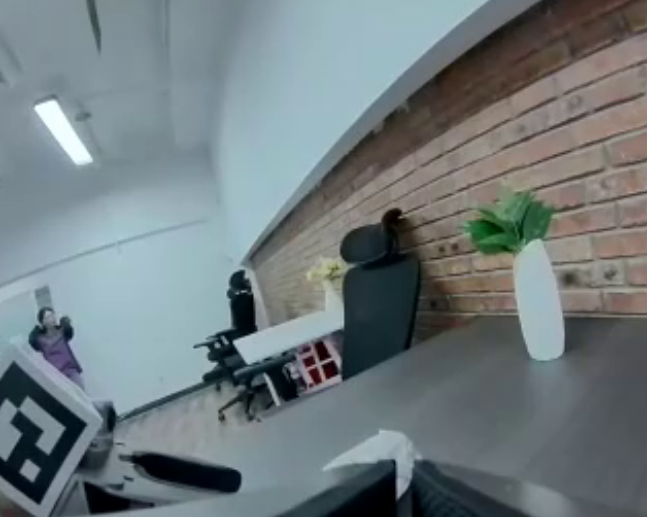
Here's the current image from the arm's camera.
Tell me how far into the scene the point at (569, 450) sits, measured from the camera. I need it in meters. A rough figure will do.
In this image, the depth of the point at (569, 450) is roughly 0.22 meters.
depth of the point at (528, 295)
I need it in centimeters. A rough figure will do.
The camera is separated from the point at (528, 295) by 43 centimeters.
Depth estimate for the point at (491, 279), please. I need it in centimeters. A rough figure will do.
From the viewpoint of this photo, the point at (491, 279) is 76 centimeters away.
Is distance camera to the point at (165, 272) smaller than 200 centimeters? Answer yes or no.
No.
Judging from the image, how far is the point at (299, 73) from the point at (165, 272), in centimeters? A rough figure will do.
The 3D distance between the point at (299, 73) and the point at (165, 272) comes to 334 centimeters.
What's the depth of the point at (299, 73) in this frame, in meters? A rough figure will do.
The point at (299, 73) sits 1.28 meters from the camera.
